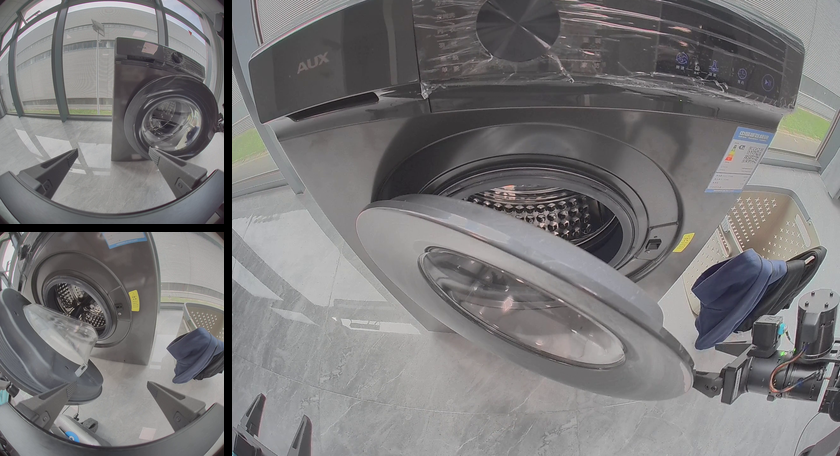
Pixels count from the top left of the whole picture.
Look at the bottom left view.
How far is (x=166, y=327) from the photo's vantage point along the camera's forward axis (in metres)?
0.634

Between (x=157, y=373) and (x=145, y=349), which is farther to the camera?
(x=157, y=373)

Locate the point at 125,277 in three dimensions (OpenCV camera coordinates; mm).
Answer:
(28, -131, 120)

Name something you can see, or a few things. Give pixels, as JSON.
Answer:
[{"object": "blue garment", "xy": [197, 355]}, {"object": "basket", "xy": [209, 317]}, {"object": "door", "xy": [13, 348]}]

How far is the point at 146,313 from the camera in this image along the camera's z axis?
177 mm

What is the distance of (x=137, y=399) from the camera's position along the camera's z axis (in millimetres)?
410

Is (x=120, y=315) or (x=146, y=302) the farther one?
(x=120, y=315)

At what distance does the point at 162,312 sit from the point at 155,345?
0.486m

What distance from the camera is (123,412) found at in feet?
1.261

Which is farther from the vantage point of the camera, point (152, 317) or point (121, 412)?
point (121, 412)

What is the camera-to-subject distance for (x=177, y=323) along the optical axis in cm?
60.7

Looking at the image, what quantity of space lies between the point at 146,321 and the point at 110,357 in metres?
0.390

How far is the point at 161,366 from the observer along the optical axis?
468mm

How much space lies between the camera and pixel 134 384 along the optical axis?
1.534ft

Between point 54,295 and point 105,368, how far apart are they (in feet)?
1.940

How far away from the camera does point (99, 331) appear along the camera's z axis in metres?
0.390

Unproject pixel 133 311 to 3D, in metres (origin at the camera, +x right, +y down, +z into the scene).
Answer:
(0.057, -0.085, 0.183)

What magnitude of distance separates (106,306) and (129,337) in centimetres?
14.2
